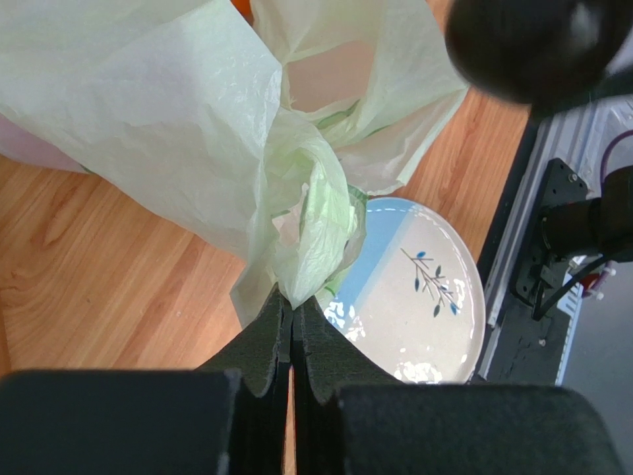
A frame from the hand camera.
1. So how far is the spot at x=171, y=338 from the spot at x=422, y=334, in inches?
9.3 in
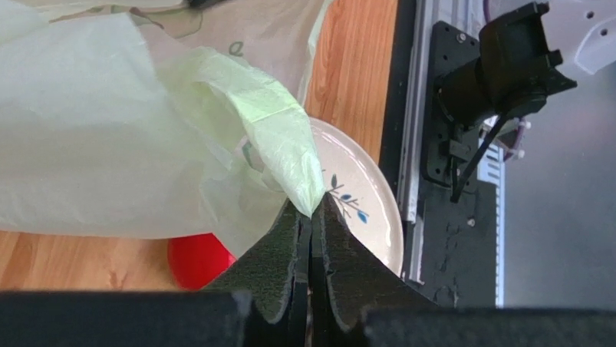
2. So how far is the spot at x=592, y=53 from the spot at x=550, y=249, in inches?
10.3 in
